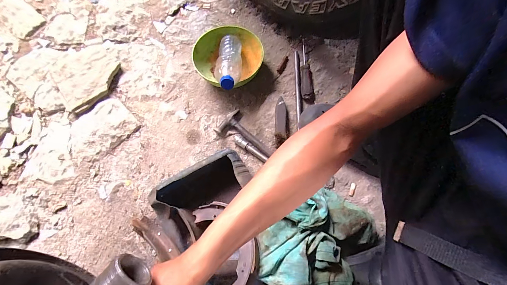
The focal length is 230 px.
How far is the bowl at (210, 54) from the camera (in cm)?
64.3
